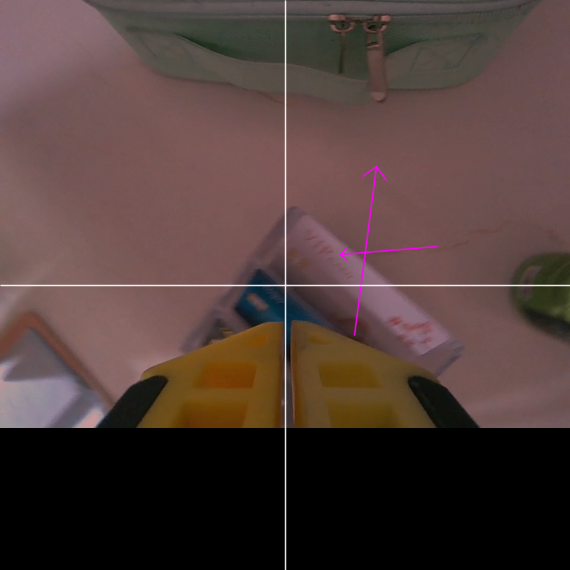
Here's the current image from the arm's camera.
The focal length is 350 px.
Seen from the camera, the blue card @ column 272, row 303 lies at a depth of 0.183 m.
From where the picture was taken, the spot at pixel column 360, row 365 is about 0.070 m away.
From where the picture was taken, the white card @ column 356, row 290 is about 0.168 m away.
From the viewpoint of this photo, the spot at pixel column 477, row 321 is 0.213 m away.
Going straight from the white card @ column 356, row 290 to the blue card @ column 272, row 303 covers 0.045 m.
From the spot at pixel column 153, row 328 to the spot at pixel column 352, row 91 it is 0.199 m.
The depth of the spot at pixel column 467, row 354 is 0.212 m.
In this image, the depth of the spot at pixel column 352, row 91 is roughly 0.192 m.
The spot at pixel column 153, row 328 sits 0.239 m from the camera.
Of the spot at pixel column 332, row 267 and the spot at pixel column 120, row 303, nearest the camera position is the spot at pixel column 332, row 267.
